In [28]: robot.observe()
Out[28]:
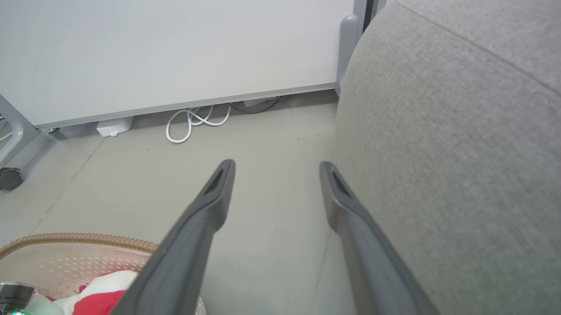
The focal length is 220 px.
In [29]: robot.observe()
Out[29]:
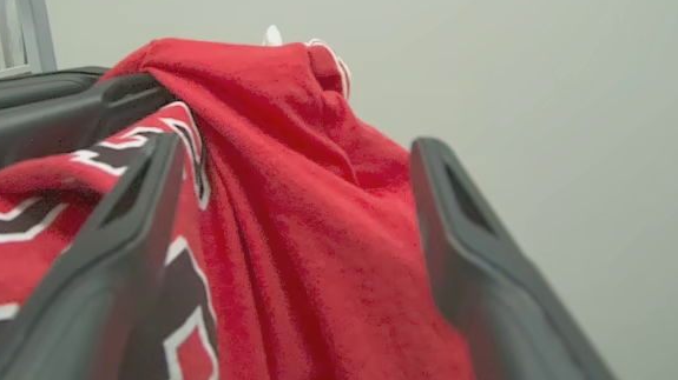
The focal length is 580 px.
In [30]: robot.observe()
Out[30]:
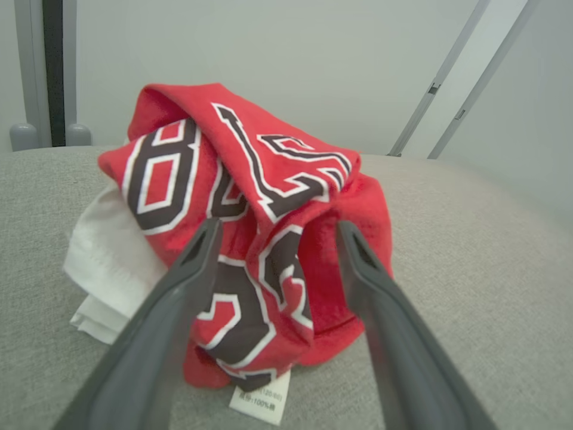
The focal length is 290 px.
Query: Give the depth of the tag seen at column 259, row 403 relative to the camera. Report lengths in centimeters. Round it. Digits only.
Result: 14
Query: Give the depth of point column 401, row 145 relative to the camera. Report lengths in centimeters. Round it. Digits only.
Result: 118
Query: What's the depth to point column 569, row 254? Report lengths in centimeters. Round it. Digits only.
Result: 42
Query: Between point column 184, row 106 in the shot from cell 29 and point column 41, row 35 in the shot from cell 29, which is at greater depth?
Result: point column 41, row 35 in the shot from cell 29
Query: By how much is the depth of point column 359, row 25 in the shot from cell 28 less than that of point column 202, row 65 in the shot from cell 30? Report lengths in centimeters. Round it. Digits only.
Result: 8
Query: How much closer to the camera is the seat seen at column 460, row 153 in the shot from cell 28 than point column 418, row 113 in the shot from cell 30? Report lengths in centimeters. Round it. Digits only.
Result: 98
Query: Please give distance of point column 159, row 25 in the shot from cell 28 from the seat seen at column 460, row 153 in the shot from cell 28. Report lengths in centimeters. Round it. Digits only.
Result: 58
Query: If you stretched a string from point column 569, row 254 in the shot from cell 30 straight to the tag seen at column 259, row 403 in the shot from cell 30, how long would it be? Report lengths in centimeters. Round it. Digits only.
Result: 52
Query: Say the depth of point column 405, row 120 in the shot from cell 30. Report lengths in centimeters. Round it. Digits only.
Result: 108
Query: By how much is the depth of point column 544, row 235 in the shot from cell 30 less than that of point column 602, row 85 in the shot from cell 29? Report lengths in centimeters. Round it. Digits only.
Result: 17
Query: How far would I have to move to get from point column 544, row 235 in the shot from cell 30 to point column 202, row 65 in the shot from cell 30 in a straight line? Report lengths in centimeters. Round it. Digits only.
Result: 67
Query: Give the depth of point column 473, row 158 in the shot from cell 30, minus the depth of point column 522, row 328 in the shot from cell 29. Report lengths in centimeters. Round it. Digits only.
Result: 91
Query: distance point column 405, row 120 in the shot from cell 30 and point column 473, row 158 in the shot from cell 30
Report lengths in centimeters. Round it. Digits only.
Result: 27
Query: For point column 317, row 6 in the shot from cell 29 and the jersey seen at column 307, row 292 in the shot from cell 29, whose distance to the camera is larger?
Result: point column 317, row 6 in the shot from cell 29
